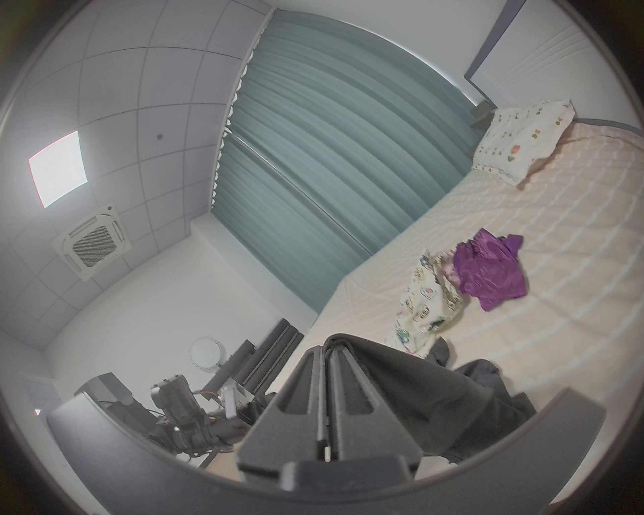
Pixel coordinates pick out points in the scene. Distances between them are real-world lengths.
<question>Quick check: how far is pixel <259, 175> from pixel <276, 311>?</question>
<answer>206 cm</answer>
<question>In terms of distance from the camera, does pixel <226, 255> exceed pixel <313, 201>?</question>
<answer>yes</answer>
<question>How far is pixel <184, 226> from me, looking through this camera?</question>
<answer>260 cm</answer>
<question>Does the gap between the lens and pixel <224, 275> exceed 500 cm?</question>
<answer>no</answer>
